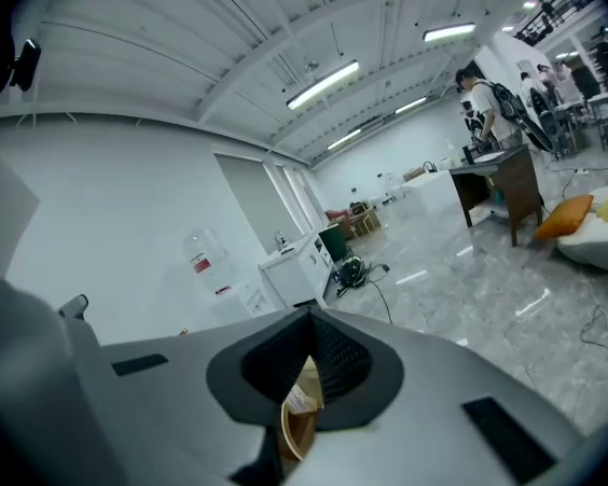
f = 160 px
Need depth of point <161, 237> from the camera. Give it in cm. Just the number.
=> 110.6
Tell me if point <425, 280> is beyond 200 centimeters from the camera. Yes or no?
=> No.
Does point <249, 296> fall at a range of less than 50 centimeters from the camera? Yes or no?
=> No.
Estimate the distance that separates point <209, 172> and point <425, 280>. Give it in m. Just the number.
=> 2.742
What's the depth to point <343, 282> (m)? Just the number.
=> 2.158
